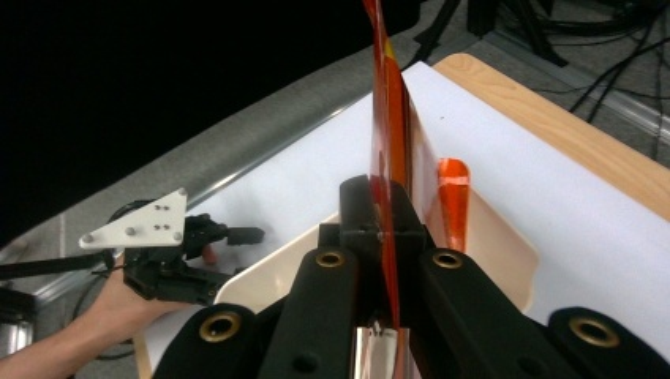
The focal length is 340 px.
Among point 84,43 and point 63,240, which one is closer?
point 84,43

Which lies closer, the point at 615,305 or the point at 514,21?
the point at 615,305

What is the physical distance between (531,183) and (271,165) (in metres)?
0.320

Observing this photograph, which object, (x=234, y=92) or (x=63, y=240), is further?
(x=63, y=240)

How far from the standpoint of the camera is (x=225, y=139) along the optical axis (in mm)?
1487

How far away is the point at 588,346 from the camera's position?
0.171 feet

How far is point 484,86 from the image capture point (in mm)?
481

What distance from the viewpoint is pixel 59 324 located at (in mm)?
1274

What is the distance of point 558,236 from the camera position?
1.090 ft

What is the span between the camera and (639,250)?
307 millimetres

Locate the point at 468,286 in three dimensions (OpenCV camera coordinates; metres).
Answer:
(0.025, 0.018, 0.064)

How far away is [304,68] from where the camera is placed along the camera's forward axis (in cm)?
132.6

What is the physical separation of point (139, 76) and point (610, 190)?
1.140 metres

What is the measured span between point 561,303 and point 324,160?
0.982 feet

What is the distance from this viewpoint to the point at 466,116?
435mm

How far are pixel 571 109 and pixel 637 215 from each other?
97.0cm

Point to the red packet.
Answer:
(386, 119)

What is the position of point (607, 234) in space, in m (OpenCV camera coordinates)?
(0.257, 0.043, 0.321)
